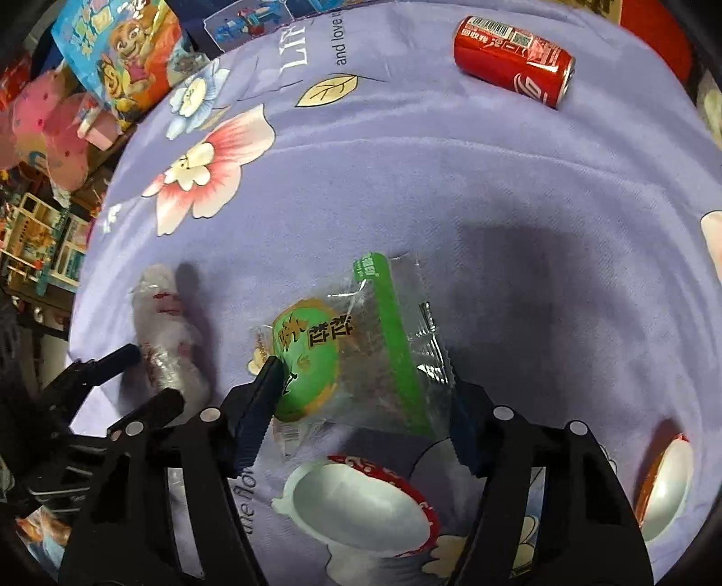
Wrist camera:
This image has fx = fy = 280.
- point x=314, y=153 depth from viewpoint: 0.18 m
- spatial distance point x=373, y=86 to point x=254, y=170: 0.12 m
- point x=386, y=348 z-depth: 0.09 m
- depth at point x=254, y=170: 0.20 m
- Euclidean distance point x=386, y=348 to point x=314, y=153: 0.15 m
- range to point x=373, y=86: 0.17 m
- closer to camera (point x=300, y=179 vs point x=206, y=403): point x=206, y=403
